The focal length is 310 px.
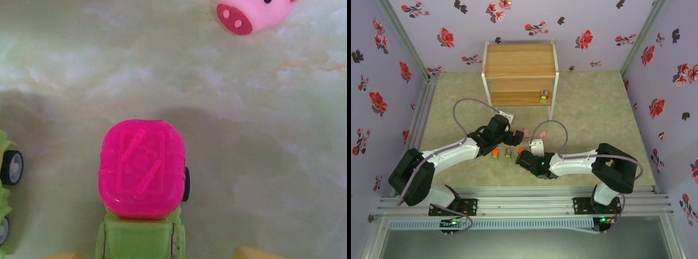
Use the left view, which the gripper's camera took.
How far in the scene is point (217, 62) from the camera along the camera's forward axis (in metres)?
0.136

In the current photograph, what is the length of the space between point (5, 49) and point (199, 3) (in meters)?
0.088

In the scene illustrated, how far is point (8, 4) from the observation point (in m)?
0.134

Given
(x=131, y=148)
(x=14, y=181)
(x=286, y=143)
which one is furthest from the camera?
(x=286, y=143)

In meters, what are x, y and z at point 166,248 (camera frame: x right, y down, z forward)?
(-0.002, 0.033, 0.084)

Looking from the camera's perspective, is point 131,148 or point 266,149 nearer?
point 131,148

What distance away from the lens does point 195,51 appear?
13.6 centimetres

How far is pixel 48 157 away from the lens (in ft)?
0.382

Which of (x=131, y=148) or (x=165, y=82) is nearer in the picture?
(x=131, y=148)

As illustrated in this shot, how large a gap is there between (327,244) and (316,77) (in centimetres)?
7.0

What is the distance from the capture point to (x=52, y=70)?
5.01 inches

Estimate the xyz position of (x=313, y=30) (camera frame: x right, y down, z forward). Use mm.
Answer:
(64, -45, 145)

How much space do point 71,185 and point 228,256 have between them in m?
0.065

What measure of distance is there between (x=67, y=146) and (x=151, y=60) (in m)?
0.051

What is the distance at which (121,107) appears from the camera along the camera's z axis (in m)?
0.126

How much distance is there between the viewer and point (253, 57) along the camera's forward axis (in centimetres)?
13.8

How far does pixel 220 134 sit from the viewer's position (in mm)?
126

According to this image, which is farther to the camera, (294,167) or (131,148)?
(294,167)

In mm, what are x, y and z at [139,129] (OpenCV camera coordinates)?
(-10, 0, 89)

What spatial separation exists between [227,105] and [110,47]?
0.184 ft

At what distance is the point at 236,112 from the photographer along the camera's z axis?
130 millimetres

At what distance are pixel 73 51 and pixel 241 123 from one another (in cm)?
7.8

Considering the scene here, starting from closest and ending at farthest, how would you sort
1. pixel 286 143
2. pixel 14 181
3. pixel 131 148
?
1. pixel 131 148
2. pixel 14 181
3. pixel 286 143
